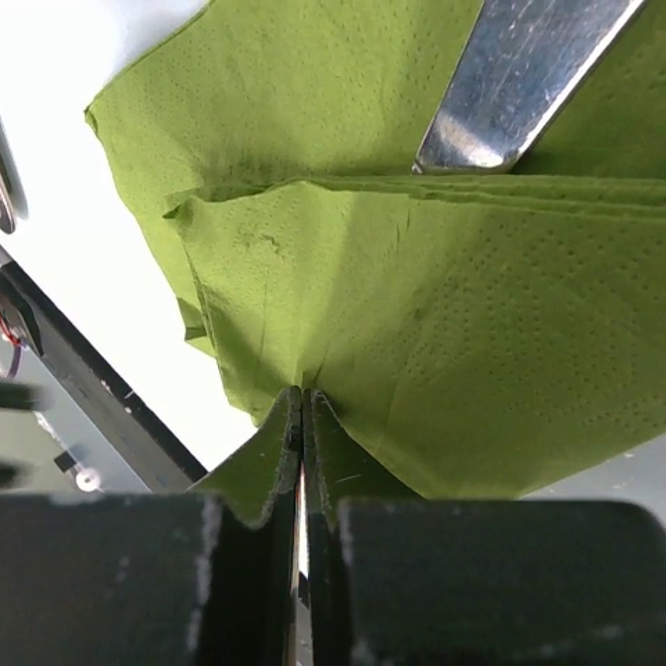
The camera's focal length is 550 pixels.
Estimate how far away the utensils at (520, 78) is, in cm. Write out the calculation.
Real size ≈ 1.6 cm
Opposite edges: (471, 38), (559, 110)
Size in the image = √((559 - 471)² + (110 - 38)²) = 114 px
Depth = focal length × real size / size in the image = 550 × 1.6 / 114 = 7.7 cm
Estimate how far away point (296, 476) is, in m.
0.092
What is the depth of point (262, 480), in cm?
8.4
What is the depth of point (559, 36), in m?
0.067
